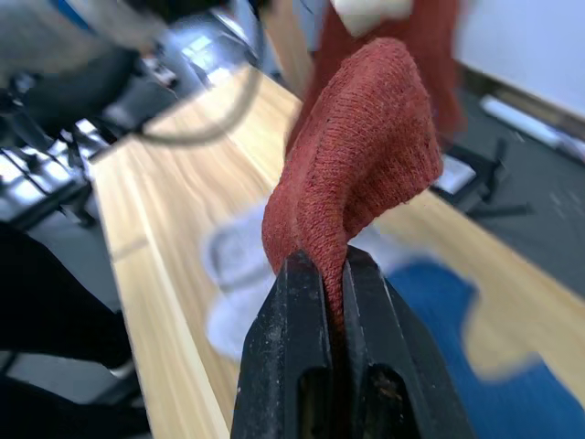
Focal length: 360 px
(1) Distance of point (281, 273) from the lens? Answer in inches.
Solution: 3.0
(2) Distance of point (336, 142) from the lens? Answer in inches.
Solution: 3.6
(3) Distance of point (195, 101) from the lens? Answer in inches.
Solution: 21.7
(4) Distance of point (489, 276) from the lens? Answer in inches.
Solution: 10.1
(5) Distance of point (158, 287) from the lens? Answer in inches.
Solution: 13.4
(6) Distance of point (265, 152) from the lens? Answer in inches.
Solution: 16.6
